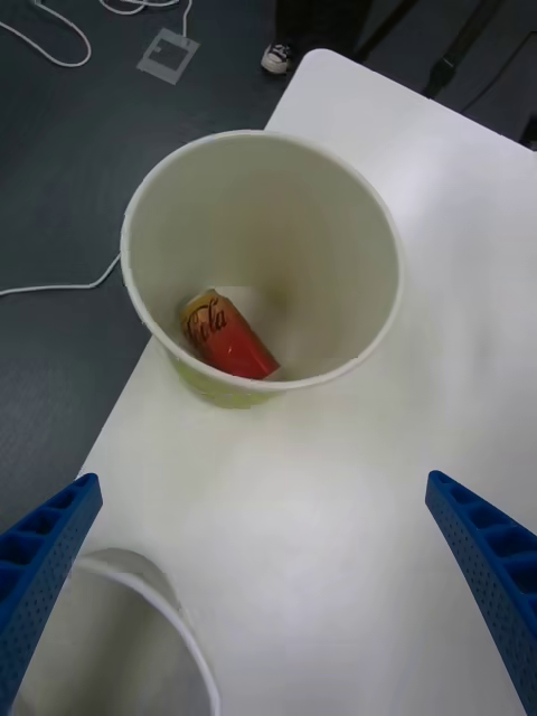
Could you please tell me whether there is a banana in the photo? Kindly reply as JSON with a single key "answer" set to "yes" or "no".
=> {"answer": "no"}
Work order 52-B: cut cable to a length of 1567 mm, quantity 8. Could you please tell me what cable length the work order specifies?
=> 1567 mm
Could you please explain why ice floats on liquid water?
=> Ice floats because it is less dense than liquid water.
Assess if the green bin near (370,242) is at a larger distance from the camera than the spot at pixel (50,322). Reply YES or NO.
=> NO
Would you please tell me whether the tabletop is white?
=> Yes, it is white.
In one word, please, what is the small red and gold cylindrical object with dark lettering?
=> Can
